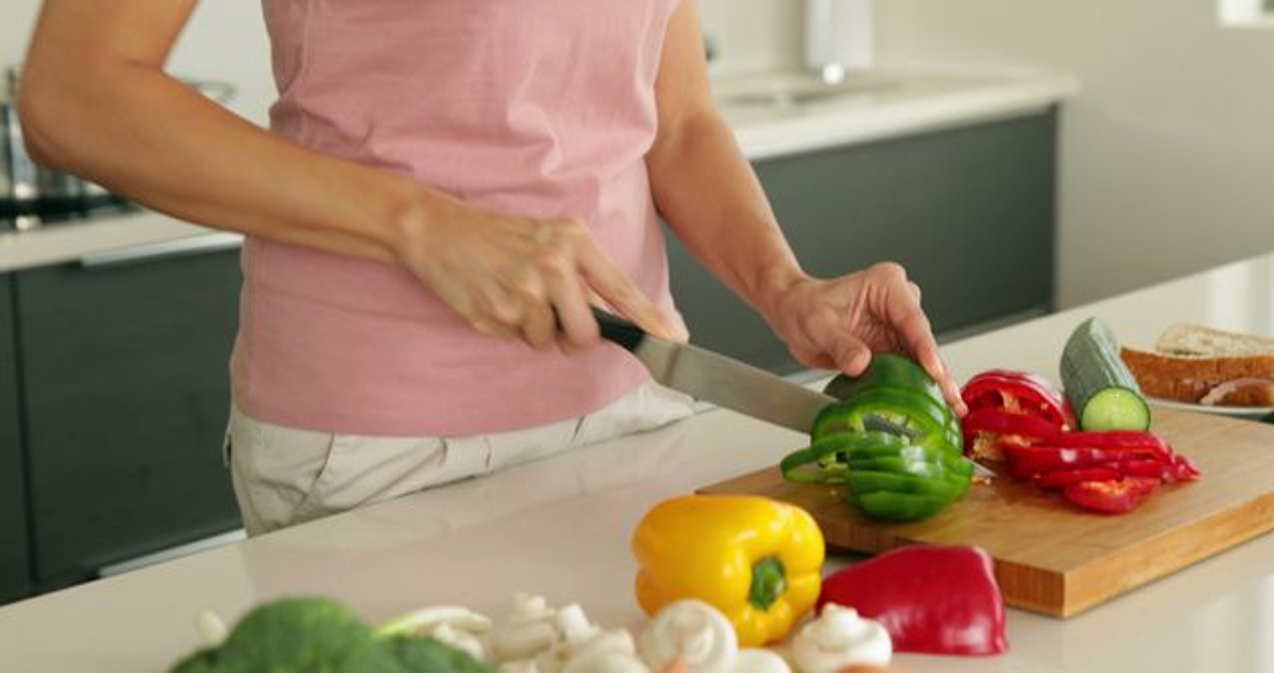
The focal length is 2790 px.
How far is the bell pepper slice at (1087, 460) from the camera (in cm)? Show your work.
Endpoints: (1007, 463), (1167, 458)
Physical size ≈ 8.7 cm
Apparent size = √((1167 − 1007)² + (463 − 458)²) = 160 px
Depth = focal length × physical size ÷ apparent size = 2790 × 8.7 ÷ 160 = 151.7 cm
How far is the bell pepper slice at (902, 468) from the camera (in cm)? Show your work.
Endpoints: (845, 464), (977, 466)
Physical size ≈ 6.9 cm
Apparent size = √((977 − 845)² + (466 − 464)²) = 132 px
Depth = focal length × physical size ÷ apparent size = 2790 × 6.9 ÷ 132 = 145.8 cm
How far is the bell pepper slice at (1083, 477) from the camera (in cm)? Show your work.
Endpoints: (1032, 482), (1121, 473)
Physical size ≈ 4.8 cm
Apparent size = √((1121 − 1032)² + (482 − 473)²) = 89 px
Depth = focal length × physical size ÷ apparent size = 2790 × 4.8 ÷ 89 = 150.5 cm
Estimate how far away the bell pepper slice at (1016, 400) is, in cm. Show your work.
Endpoints: (961, 388), (1065, 406)
Physical size ≈ 6.1 cm
Apparent size = √((1065 − 961)² + (406 − 388)²) = 106 px
Depth = focal length × physical size ÷ apparent size = 2790 × 6.1 ÷ 106 = 160.6 cm
